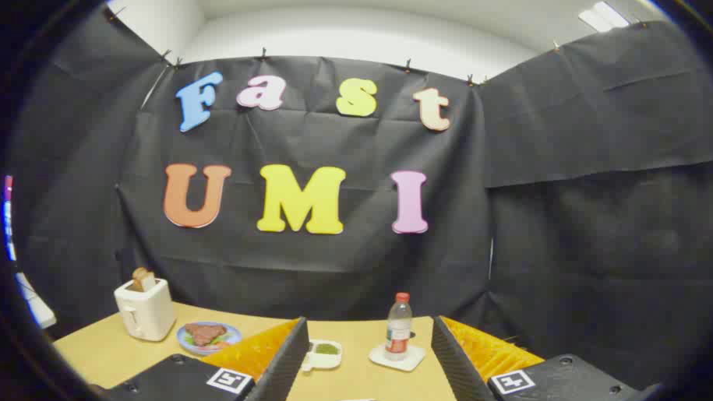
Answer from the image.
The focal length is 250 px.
camera to point 474,235 distance pls
1: 186.3 cm
2: 51.7 cm
3: 353.7 cm
4: 98.2 cm
4

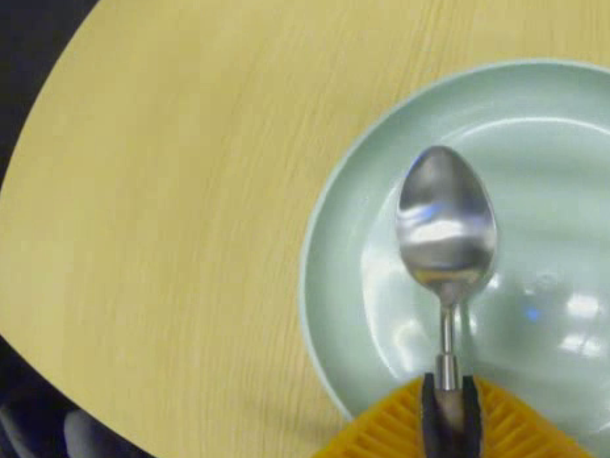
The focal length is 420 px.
camera to point 245,230 distance pls
1: 63.0 cm
2: 14.3 cm
3: 38.4 cm
4: 23.4 cm
4

